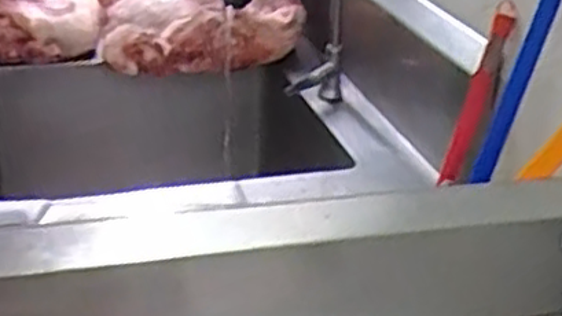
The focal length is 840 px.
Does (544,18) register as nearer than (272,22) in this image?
Yes

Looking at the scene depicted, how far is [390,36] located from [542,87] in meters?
0.508

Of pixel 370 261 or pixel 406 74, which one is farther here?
pixel 406 74

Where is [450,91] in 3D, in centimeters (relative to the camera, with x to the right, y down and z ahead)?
(28.2, -11.1, 138.6)

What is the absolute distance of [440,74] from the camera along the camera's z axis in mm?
1378

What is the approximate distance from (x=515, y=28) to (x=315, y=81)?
429mm

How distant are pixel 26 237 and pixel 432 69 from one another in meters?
0.914

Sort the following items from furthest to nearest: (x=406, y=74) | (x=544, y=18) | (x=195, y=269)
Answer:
(x=406, y=74) → (x=544, y=18) → (x=195, y=269)

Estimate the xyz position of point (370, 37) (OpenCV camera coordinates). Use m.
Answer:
(0.148, -0.199, 1.377)

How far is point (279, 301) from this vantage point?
679mm

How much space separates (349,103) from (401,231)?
71.7 centimetres

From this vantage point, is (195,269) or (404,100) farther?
(404,100)

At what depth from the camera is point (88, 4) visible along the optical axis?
60.73 inches

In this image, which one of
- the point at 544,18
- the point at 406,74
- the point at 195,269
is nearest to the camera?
the point at 195,269

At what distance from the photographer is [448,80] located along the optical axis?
4.512 feet

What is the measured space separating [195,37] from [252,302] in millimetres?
820

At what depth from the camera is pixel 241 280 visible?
26.16 inches

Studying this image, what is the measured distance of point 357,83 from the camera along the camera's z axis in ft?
4.602

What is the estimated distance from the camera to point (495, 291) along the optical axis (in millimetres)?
725

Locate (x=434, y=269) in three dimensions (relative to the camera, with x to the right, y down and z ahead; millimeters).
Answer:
(128, 93, 695)

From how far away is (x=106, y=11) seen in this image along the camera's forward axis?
1.548 meters

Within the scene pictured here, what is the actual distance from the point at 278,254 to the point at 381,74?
30.74 inches

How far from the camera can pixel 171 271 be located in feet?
2.112
